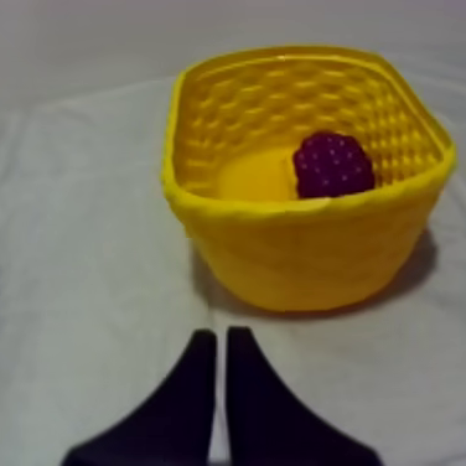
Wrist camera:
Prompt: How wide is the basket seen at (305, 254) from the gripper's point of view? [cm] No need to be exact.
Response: Approximately 16 centimetres.

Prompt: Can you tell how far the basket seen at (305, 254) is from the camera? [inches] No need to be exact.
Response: Approximately 10 inches.

